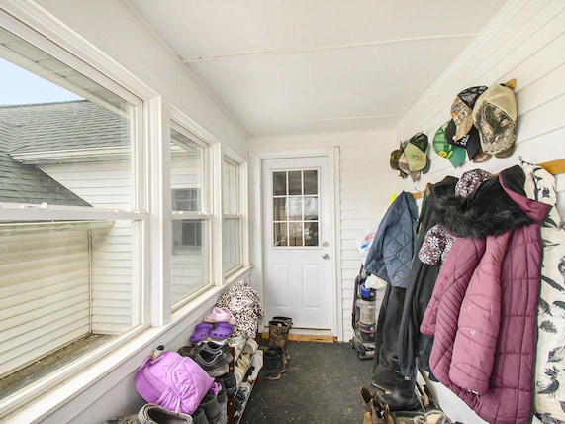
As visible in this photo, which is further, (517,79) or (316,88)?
(316,88)

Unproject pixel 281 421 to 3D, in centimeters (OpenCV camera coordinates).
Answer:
(-1, 149, 177)

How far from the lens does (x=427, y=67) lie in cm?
168

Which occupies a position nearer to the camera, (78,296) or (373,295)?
(78,296)

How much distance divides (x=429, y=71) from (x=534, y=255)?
1411mm

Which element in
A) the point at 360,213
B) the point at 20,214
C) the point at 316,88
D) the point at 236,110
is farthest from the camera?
the point at 360,213

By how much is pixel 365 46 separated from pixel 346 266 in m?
2.21

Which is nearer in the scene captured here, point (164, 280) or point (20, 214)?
point (20, 214)

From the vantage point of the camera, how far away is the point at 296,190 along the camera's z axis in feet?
10.1

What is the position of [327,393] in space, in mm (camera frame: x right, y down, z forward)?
(365, 1497, 2054)

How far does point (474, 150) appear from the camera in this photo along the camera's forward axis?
132 centimetres

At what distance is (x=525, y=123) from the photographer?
1061 millimetres

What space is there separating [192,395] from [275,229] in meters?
2.17

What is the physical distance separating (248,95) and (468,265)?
72.6 inches

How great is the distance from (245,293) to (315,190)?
5.00ft

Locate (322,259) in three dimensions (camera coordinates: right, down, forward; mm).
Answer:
(478, 571, 3023)

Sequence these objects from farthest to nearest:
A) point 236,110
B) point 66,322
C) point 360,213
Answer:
point 360,213 → point 236,110 → point 66,322

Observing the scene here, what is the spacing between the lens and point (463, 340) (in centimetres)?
93

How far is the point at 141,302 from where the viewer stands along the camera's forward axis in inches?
50.8

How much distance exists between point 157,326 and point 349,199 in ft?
7.57

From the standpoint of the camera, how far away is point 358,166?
294cm

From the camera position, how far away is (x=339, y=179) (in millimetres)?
2948

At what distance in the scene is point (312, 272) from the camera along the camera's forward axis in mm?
3034
